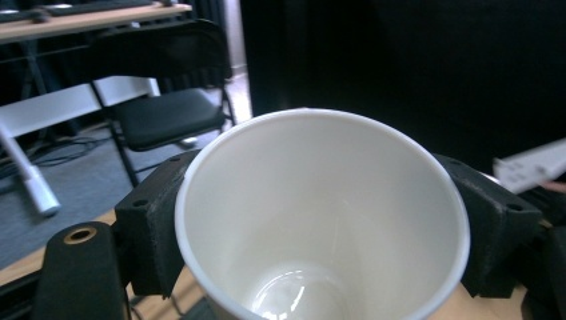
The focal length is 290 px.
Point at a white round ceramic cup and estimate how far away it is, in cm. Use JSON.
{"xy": [321, 218], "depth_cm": 11.7}
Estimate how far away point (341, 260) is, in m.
0.120
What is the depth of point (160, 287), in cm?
7.1
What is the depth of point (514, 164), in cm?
28.8
